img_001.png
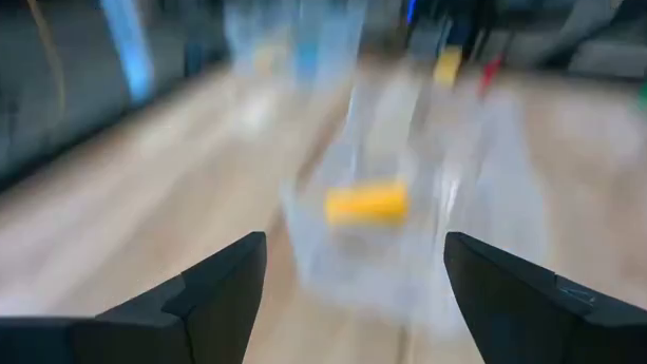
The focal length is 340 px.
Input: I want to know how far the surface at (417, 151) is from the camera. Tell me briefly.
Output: Around 369 mm.
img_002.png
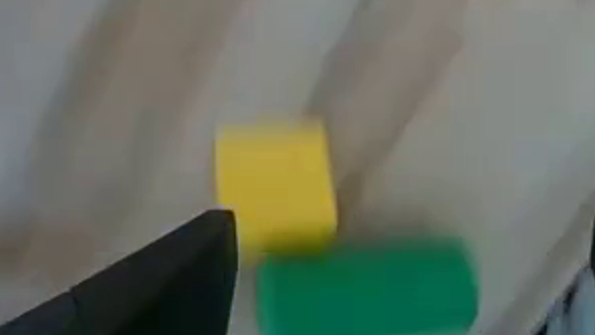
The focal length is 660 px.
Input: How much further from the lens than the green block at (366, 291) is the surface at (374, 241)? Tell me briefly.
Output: The surface at (374, 241) is 30 mm farther back.
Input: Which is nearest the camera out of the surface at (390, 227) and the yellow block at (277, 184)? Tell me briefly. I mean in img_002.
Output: The yellow block at (277, 184) sits closer.
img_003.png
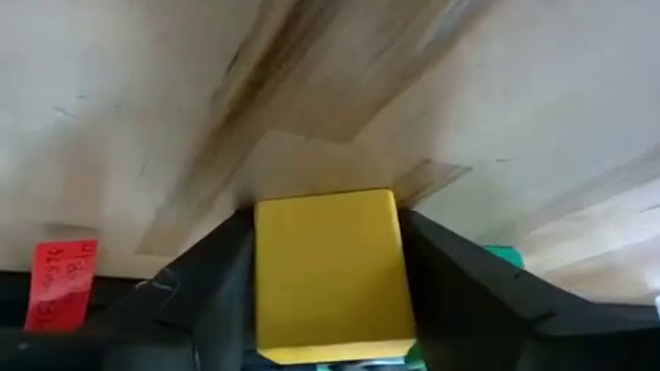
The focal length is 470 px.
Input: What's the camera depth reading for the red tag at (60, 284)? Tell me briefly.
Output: Somewhere near 115 mm.
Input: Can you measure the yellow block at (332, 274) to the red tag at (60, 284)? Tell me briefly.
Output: I get 73 mm.
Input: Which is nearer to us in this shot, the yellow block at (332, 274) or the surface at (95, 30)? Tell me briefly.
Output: The surface at (95, 30) is nearer the lens.
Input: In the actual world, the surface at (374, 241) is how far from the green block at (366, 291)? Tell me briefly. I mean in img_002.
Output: approx 32 mm
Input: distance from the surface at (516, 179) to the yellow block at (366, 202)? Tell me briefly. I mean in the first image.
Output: About 178 mm, straight-line.
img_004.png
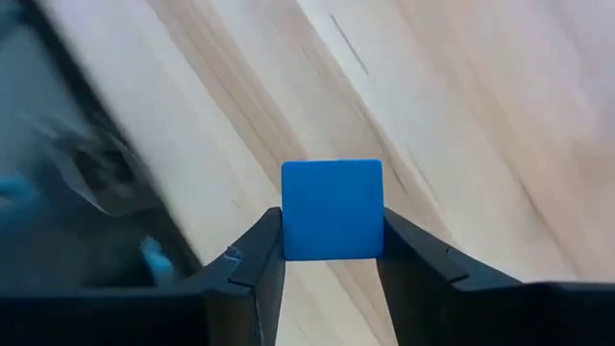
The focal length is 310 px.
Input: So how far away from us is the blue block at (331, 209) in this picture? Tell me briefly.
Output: 98 mm.
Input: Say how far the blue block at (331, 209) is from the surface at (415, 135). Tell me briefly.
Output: Straight line: 99 mm.
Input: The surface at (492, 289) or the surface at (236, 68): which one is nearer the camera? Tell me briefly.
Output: Closer: the surface at (492, 289)
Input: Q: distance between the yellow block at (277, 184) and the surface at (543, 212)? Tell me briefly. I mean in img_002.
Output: Approximately 105 mm.
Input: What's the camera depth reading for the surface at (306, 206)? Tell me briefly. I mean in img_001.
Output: I'd estimate 293 mm.
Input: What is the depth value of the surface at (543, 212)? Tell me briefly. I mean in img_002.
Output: The depth is 226 mm.
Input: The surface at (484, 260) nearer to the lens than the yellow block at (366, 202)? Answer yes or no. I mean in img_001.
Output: Yes
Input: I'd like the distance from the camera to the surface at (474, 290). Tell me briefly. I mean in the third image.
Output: Looks like 75 mm.
